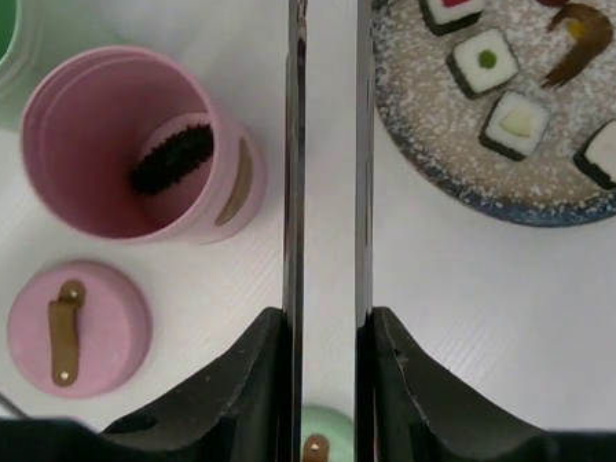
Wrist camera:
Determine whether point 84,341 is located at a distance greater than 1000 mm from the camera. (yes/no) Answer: no
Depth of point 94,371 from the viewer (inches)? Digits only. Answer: 16.5
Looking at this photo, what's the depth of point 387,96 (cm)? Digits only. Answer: 41.3
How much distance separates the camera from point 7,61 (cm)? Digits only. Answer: 29.4
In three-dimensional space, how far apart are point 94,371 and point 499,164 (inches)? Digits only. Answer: 13.8
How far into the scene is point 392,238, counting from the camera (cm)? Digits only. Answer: 42.3
